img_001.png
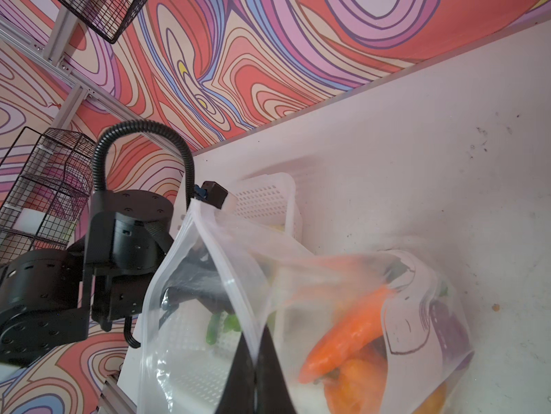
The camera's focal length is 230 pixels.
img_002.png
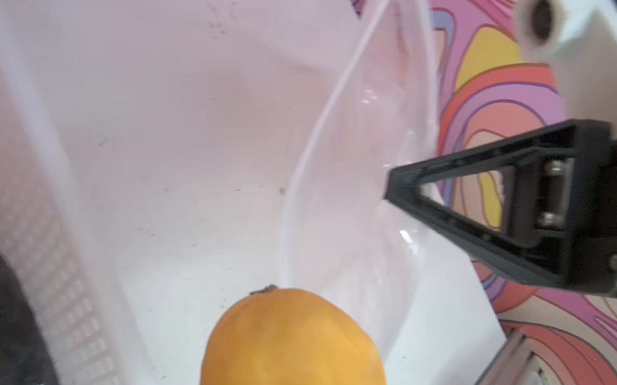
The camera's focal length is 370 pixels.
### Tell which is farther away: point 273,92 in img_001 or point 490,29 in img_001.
point 273,92 in img_001

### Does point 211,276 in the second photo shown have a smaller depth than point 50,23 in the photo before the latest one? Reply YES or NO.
YES

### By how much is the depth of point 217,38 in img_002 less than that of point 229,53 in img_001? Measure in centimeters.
8.1

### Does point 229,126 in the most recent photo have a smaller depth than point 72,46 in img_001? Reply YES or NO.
YES

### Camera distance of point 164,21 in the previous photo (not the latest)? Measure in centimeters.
48.9

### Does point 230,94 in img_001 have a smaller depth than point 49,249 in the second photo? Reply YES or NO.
NO

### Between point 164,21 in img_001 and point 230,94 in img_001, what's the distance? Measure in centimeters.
20.7

